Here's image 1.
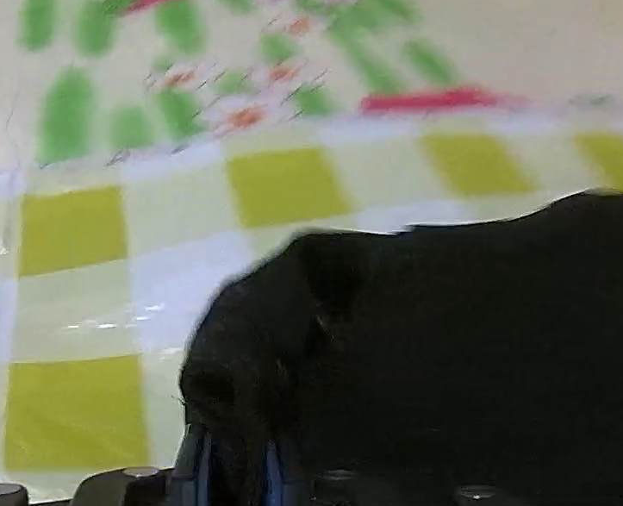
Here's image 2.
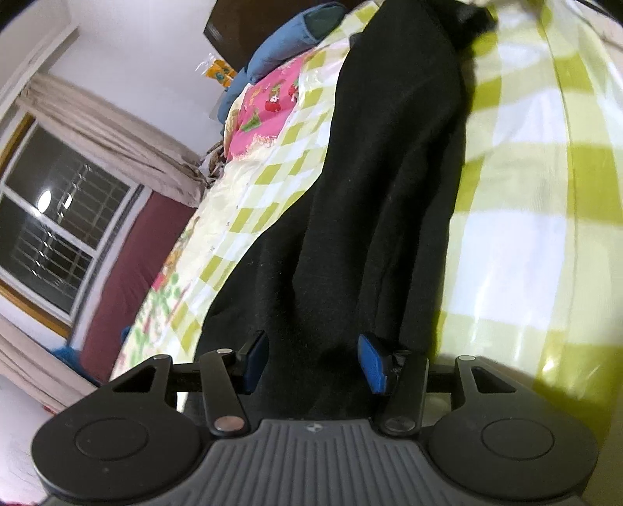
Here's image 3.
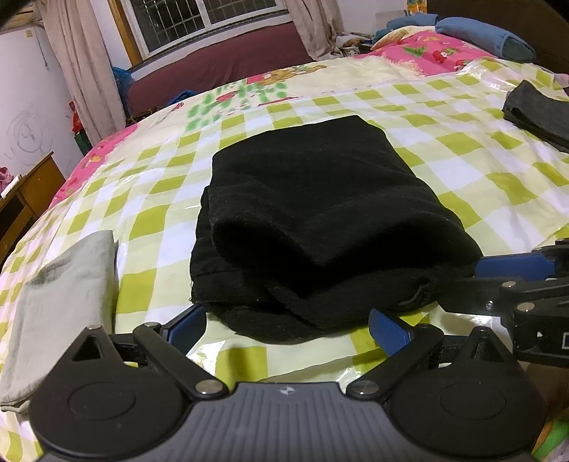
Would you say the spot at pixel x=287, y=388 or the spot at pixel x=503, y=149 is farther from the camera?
spot at pixel x=503, y=149
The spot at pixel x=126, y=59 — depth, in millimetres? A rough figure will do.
1599
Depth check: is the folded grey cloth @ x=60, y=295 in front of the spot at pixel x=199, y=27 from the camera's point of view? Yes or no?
Yes
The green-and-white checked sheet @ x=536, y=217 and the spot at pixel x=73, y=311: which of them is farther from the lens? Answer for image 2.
spot at pixel x=73, y=311
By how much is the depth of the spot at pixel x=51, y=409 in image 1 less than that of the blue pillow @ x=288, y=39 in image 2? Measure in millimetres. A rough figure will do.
356
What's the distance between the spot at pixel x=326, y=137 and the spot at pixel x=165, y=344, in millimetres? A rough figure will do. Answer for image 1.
174
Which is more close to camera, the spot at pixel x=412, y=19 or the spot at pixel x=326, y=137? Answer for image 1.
spot at pixel x=326, y=137
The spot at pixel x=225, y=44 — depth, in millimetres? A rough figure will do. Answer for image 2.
1057
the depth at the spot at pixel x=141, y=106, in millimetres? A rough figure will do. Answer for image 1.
420
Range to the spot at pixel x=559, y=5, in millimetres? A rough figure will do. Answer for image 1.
593
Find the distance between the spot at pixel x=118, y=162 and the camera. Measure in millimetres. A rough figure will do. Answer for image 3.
613
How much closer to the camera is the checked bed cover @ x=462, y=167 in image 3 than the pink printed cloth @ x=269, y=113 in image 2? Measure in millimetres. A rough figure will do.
453
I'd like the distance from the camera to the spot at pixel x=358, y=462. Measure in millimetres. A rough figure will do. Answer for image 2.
49
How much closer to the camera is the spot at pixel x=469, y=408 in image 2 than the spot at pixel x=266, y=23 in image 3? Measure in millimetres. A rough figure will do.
1529
